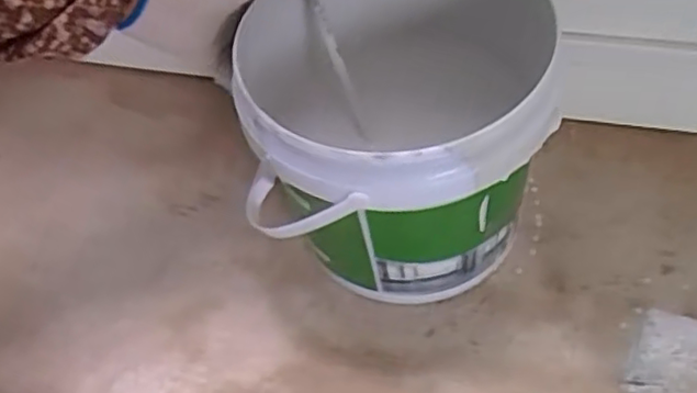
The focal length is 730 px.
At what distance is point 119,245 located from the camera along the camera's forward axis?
597 mm

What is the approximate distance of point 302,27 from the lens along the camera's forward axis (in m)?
0.497

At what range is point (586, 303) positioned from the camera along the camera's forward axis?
1.694 feet

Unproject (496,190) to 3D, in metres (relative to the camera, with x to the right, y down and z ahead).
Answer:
(0.089, -0.004, 0.439)

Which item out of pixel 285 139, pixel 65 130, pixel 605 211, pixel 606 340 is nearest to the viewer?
pixel 285 139

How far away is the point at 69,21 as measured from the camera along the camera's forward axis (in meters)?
0.396

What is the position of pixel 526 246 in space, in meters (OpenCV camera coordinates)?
(0.133, 0.037, 0.546)

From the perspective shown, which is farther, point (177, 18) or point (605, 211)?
point (605, 211)

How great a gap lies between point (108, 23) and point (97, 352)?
25.2 centimetres

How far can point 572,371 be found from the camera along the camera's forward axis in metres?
0.488

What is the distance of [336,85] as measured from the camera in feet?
1.692

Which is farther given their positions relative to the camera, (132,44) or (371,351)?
(132,44)

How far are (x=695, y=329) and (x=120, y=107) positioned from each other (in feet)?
1.665

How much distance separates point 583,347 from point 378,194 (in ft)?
0.658

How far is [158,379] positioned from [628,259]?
1.143ft

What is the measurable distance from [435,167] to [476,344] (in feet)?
0.574

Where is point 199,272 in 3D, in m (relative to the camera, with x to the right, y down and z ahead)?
(-0.116, 0.059, 0.570)

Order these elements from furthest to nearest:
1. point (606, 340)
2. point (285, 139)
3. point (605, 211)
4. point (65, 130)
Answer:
point (65, 130) → point (605, 211) → point (606, 340) → point (285, 139)

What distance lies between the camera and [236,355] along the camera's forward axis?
0.525m

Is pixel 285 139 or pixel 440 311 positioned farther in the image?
pixel 440 311

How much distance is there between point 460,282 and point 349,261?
0.081 meters

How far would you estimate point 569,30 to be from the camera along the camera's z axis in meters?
0.539

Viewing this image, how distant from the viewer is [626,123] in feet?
1.956
